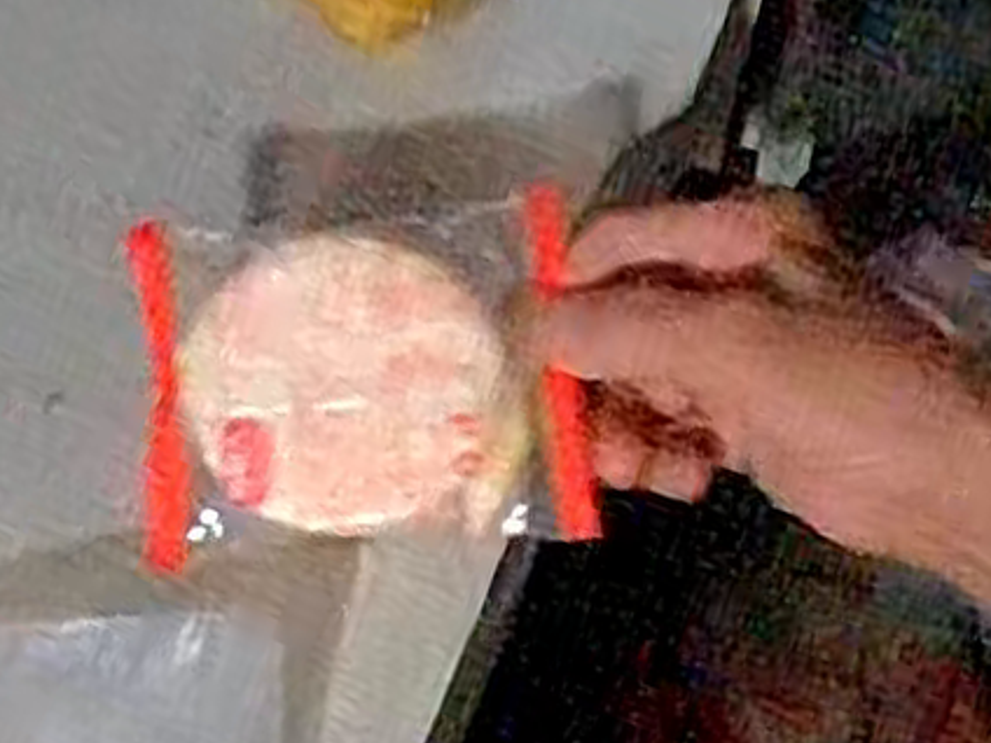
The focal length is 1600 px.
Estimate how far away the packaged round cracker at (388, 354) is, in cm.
40.0
